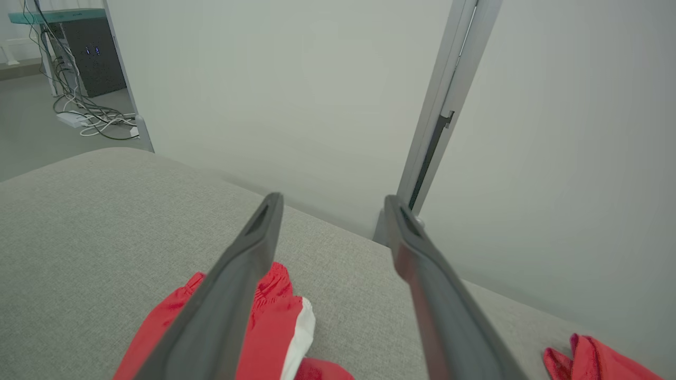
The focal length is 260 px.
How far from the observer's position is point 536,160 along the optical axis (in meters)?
0.445

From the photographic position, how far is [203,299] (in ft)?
0.202

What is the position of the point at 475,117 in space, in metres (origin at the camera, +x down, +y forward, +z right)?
(-0.124, 0.457, 0.249)

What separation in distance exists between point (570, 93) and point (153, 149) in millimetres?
1242

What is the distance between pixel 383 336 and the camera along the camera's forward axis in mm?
258

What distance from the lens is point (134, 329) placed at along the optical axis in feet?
0.767

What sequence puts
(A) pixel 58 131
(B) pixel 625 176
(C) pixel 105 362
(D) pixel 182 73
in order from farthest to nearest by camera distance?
(A) pixel 58 131, (D) pixel 182 73, (B) pixel 625 176, (C) pixel 105 362

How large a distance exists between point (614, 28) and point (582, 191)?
0.841ft

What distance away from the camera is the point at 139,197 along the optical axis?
1.290 ft

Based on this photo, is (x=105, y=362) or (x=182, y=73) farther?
(x=182, y=73)

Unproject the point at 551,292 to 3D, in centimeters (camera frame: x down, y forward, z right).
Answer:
(23.4, 54.9, 47.5)

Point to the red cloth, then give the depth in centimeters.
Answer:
(269, 327), 21.5 centimeters

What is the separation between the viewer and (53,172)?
42.9cm

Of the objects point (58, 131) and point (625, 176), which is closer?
point (625, 176)

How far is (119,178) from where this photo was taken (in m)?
0.433

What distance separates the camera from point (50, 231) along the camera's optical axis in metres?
0.318

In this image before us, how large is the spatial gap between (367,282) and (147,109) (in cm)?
99.2

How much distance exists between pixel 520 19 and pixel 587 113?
0.178 metres
